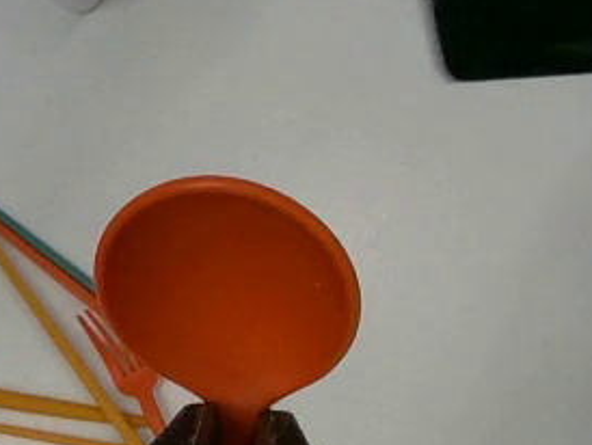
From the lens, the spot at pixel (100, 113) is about 44.3 centimetres away.
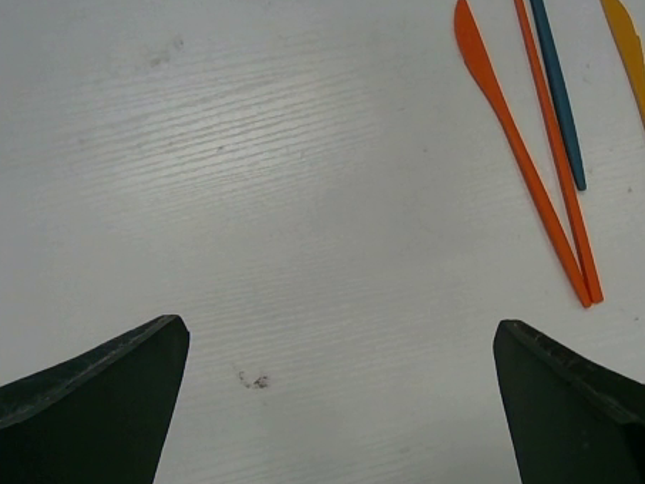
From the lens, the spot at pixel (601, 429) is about 8.1 centimetres away.
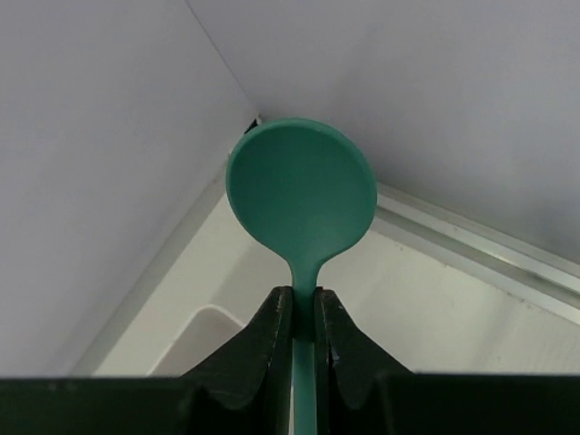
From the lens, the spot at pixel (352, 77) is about 29.9 centimetres away.
